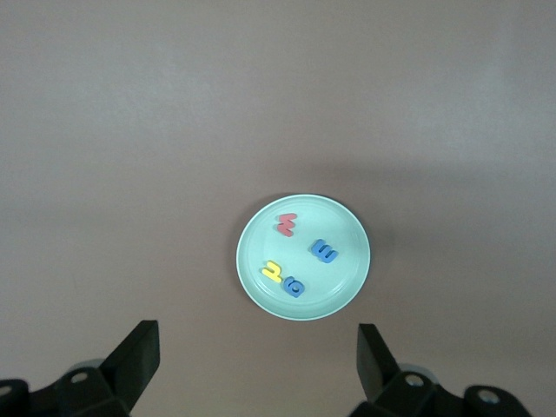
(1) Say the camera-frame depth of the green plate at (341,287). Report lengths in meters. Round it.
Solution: around 0.52 m
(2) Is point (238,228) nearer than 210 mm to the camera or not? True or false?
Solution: false
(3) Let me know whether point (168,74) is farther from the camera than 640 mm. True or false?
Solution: false
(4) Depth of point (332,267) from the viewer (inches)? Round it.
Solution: around 21 in
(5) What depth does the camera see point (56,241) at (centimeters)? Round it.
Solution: around 50 cm
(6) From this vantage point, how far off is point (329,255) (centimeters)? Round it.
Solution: around 51 cm
